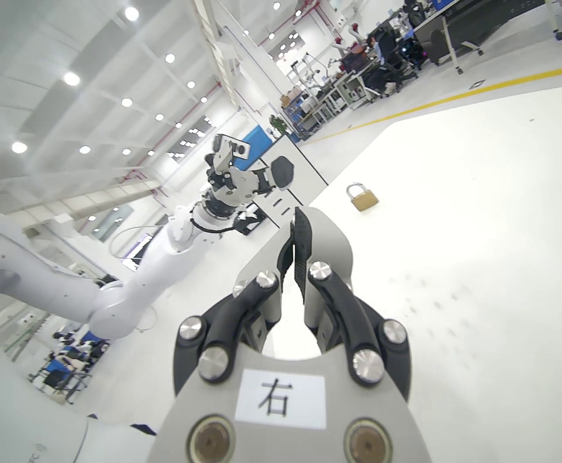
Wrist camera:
The distance between the camera and point column 344, row 90 comes out to 5.05 metres.
distance from point column 153, row 40 to point column 78, row 211 is roughly 3.74 metres
In this image, the depth of point column 99, row 145 is roughly 4.16 metres.
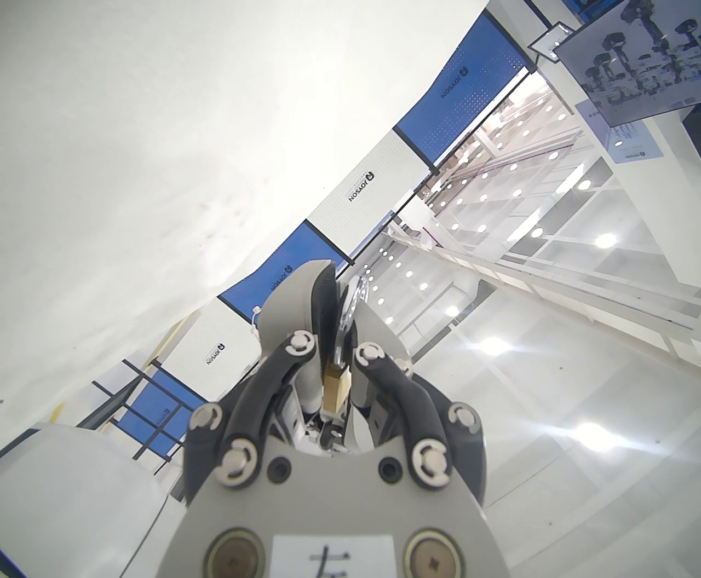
The distance between the camera and point column 252, row 205 comes out to 0.20 metres.
distance from point column 531, row 483 to point column 620, row 150 is roughly 6.07 metres
In this image, the depth of point column 620, row 150 is roughly 2.47 metres.
